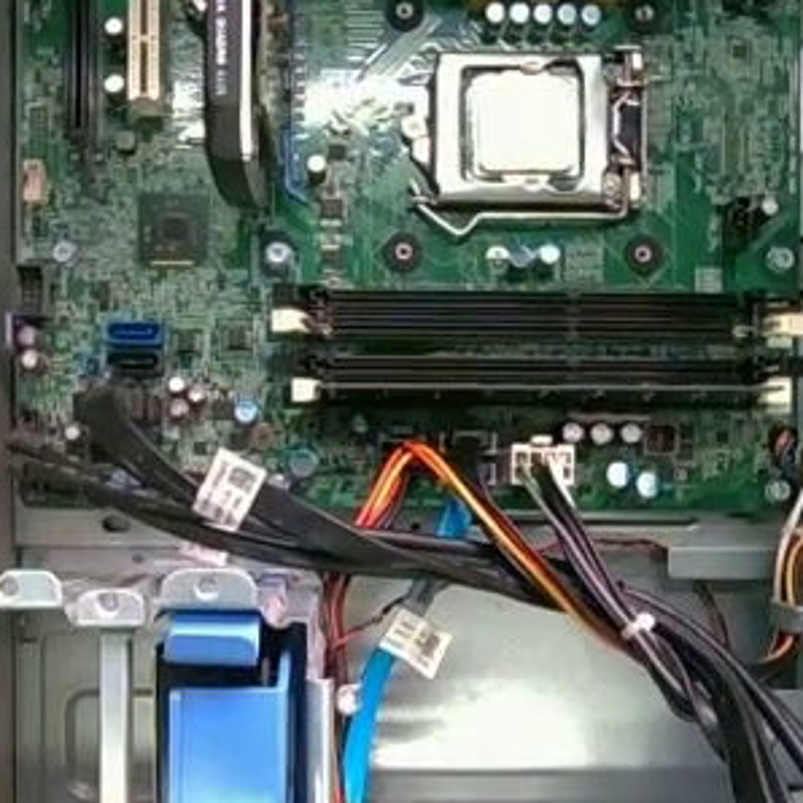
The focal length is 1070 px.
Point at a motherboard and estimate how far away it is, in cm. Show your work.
Pixel: (392, 163)
Endpoints: (21, 190), (800, 197)
Apparent size = sqrt((800 - 21)^2 + (197 - 190)^2) = 779 px
Physical size: about 24.4 cm
Depth = focal length * physical size / apparent size = 1070 * 24.4 / 779 = 33.5 cm
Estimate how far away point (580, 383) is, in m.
0.325
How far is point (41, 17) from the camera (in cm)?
33.0
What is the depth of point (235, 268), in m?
0.332
